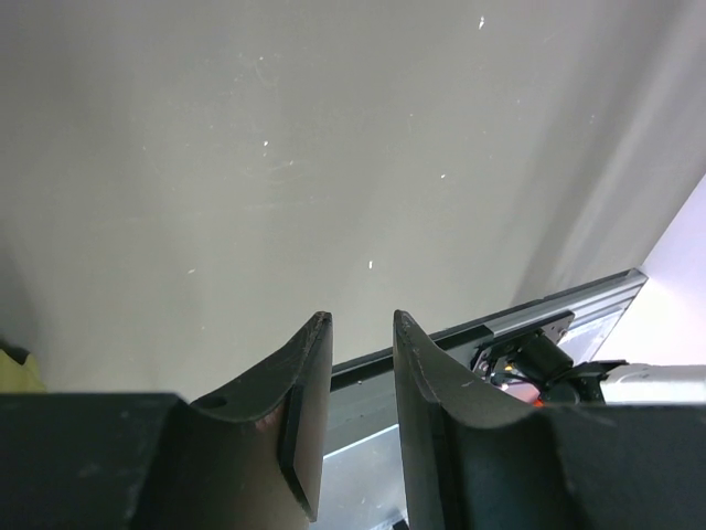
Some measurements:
Question: For this image, determine the depth of the point at column 564, row 278. Reply in plain English.
Answer: The image puts the point at column 564, row 278 at a depth of 22.6 inches.

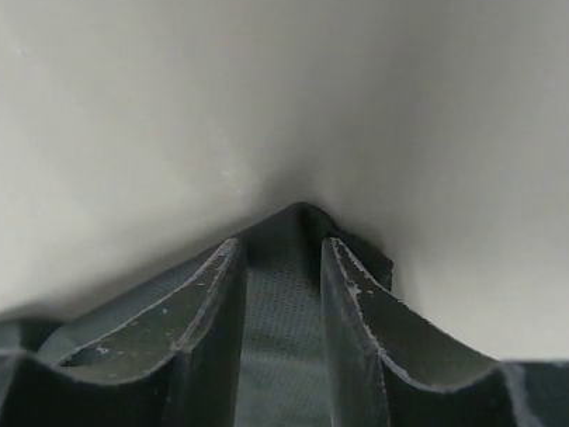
Question: For this image, determine the depth of the point at column 256, row 372. Reply in plain English.
Answer: The image puts the point at column 256, row 372 at a depth of 7.0 inches.

